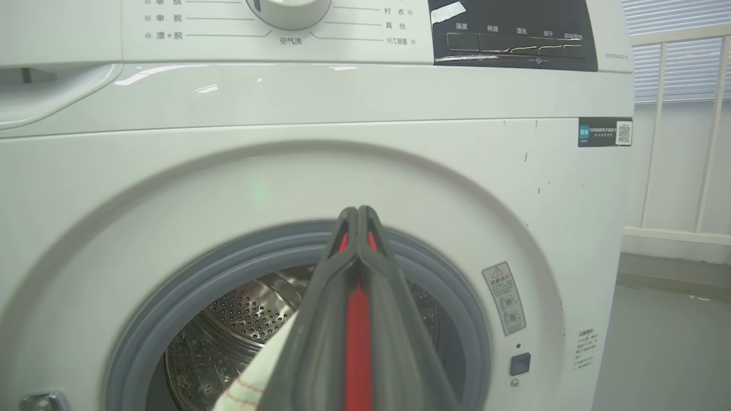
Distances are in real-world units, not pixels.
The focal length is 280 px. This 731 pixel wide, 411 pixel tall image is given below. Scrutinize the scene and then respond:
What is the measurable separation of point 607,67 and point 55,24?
0.402 metres

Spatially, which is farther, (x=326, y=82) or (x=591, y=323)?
(x=591, y=323)

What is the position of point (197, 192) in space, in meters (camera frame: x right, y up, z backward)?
(-0.116, 0.003, -0.196)

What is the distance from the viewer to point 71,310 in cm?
19.3

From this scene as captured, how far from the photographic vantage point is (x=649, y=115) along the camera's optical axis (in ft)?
5.328

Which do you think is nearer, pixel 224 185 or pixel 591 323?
pixel 224 185

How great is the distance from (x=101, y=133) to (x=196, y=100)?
0.194 ft

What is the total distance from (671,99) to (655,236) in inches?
31.19

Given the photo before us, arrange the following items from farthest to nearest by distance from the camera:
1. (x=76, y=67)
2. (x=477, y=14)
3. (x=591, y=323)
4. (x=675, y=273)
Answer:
(x=675, y=273)
(x=591, y=323)
(x=477, y=14)
(x=76, y=67)

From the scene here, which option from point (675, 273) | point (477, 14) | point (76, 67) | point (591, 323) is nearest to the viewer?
point (76, 67)

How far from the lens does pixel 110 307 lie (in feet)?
0.652

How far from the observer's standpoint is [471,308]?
0.867 ft

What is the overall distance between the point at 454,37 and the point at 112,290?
30.9 cm

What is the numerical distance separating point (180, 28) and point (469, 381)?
380mm

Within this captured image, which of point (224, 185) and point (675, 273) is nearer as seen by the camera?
point (224, 185)

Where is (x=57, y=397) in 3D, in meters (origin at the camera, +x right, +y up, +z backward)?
(-0.234, -0.152, -0.198)

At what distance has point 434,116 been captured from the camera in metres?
0.208

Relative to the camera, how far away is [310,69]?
0.186 metres

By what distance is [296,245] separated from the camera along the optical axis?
0.218 m

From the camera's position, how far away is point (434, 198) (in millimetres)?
234

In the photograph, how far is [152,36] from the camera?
0.165 m

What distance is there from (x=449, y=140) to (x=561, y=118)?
10.6 centimetres

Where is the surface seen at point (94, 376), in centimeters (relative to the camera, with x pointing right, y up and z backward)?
(-20.6, -13.7, -20.5)
